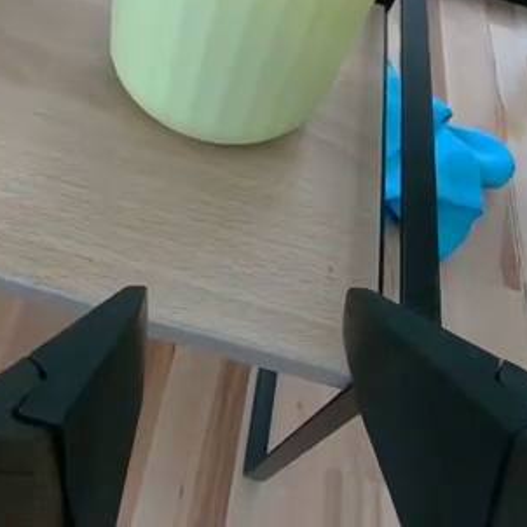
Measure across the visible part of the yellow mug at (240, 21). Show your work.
Real span ≈ 8.2 cm
Edge pixels: (110, 21), (365, 21)
Span in the image = 365 − 110 = 255 px
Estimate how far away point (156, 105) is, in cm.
19.5
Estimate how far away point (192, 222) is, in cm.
18.8
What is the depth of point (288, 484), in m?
0.287
